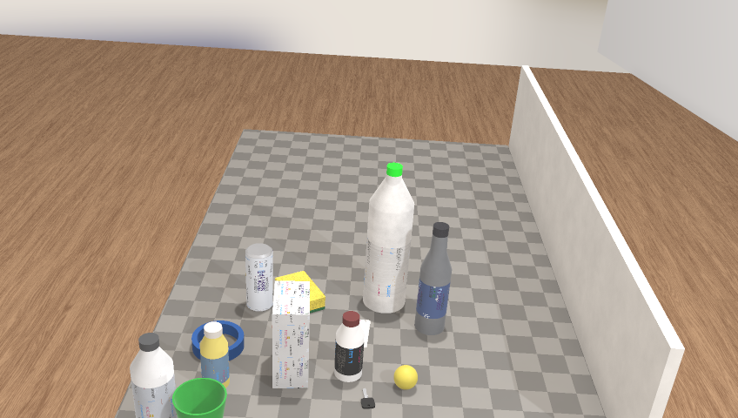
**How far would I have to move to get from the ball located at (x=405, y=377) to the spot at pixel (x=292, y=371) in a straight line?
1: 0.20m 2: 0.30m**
1: 0.20m

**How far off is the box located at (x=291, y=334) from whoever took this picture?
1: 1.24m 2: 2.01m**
1: 1.24m

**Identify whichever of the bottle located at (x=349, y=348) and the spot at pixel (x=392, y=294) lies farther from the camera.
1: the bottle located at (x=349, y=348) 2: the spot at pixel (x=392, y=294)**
2: the spot at pixel (x=392, y=294)

